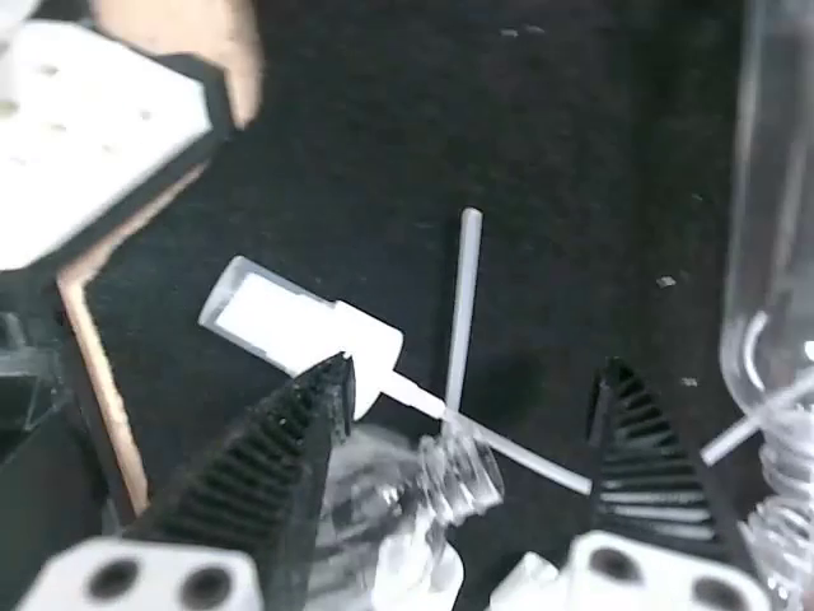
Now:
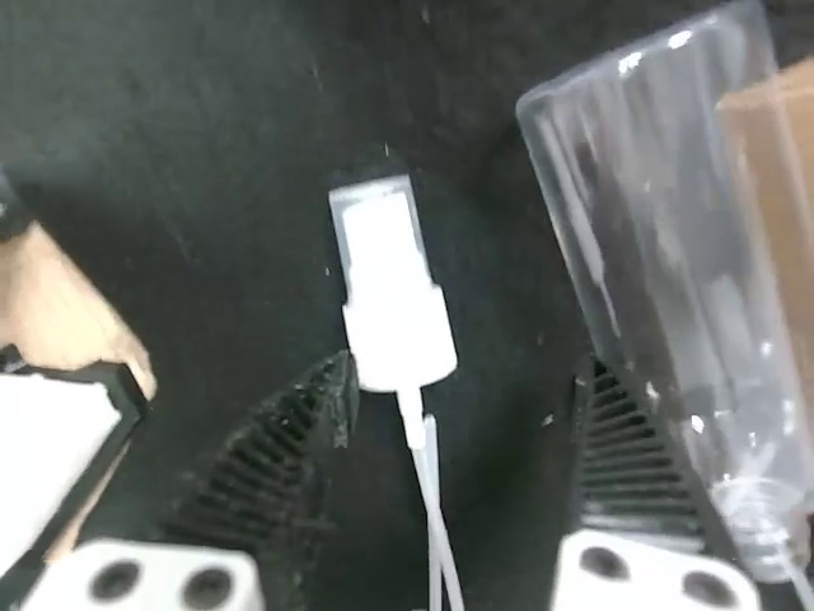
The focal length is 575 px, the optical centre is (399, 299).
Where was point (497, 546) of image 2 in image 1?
[555, 395]
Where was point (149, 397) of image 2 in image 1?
[244, 120]
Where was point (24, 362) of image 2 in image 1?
[103, 25]
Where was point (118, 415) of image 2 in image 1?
[207, 126]
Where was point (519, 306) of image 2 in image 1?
[692, 144]
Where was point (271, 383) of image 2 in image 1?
[390, 148]
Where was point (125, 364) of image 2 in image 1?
[228, 69]
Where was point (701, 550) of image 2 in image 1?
on the gripper
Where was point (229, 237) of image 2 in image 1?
out of view
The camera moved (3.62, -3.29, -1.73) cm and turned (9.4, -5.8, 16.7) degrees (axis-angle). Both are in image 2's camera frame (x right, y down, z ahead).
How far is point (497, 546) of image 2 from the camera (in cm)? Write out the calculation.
In image 1: (555, 395)
Lens distortion: small
With the camera's turn undone = (555, 395) rotated by (-9.4, 5.8, -16.7) degrees = (663, 437)
Shift in x = 663 − 497 = 166 px
Pixels from centre = 663 − 399 = 264 px
Depth = (focal length × move right − pixels from centre × move ahead) ÷ shift = (575 × 3.62 − 264 × (-1.73)) ÷ 166 = (2081.5 − (-456.72)) ÷ 166 = 2538.22 ÷ 166 = 15.3 cm
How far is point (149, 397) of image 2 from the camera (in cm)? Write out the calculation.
In image 1: (244, 120)
Lens distortion: small
With the camera's turn undone = (244, 120) rotated by (-9.4, 5.8, -16.7) degrees = (279, 262)
Shift in y = 262 − 397 = -135 px
Pixels from centre = 262 − 299 = -37 px
Depth = (focal length × move down − pixels from centre × move ahead) ÷ shift = (575 × (-3.29) − (-37) × (-1.73)) ÷ (-135) = (-1891.75 − 64.01) ÷ (-135) = -1955.76 ÷ (-135) = 14.5 cm
